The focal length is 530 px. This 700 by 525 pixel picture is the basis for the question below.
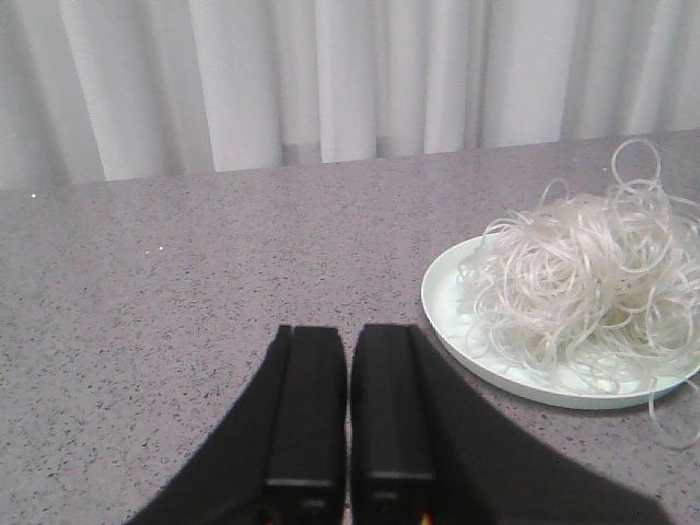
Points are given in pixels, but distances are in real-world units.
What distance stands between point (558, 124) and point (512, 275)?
412mm

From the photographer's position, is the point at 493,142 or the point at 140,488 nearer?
the point at 140,488

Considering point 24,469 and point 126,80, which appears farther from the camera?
point 126,80

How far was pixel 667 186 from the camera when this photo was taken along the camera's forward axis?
0.56 metres

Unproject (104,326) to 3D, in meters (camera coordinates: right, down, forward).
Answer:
(-0.184, 0.066, 0.402)

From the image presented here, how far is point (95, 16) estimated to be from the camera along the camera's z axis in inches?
22.38

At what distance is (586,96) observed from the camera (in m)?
0.70

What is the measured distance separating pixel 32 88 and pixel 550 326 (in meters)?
0.63

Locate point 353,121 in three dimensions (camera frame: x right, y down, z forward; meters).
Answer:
(0.003, -0.141, 0.652)

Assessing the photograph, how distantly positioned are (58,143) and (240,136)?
0.23m

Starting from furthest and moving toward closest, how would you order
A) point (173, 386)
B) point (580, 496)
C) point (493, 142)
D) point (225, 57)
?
1. point (493, 142)
2. point (225, 57)
3. point (173, 386)
4. point (580, 496)

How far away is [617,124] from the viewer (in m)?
0.71

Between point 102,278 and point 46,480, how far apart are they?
7.97 inches

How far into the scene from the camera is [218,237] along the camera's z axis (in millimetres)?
513

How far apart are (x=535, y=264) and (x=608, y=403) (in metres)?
0.09

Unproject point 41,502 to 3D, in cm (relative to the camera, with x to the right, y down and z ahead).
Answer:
(-15.9, 13.6, 27.7)

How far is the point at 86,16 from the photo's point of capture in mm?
564

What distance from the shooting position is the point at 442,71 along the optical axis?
0.63m

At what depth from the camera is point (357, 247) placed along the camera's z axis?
0.48 meters

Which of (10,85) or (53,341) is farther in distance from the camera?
(10,85)

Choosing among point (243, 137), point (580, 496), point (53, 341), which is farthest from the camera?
point (243, 137)

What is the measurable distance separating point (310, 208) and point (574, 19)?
37.2cm

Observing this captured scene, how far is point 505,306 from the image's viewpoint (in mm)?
330
